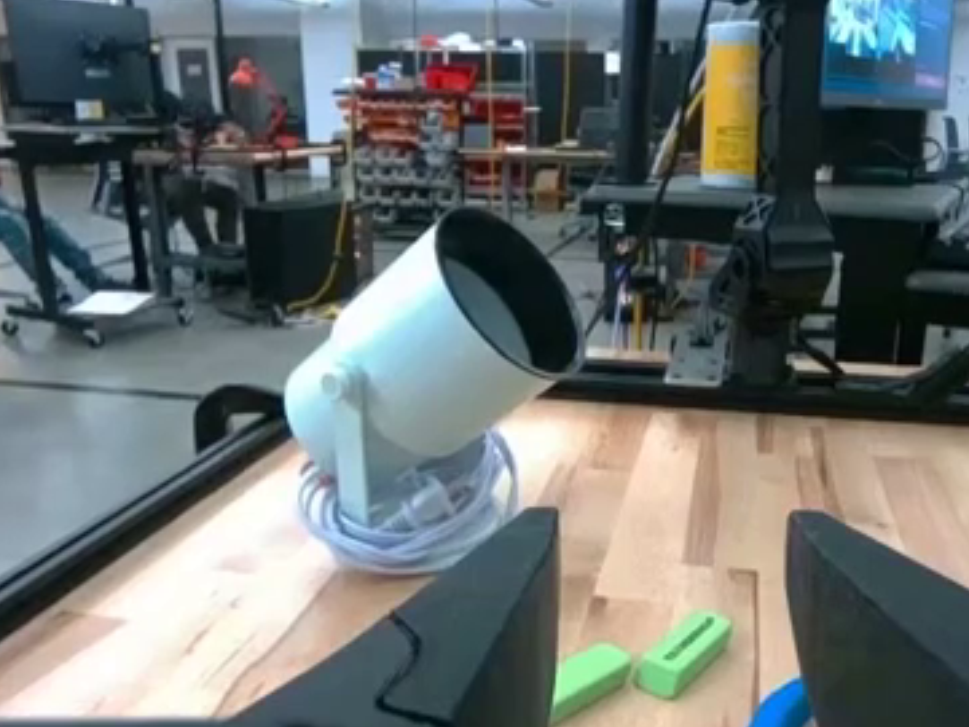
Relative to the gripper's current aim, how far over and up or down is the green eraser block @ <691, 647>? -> Approximately 24 mm right and 140 mm down.
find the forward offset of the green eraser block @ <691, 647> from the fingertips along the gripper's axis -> Still 168 mm.
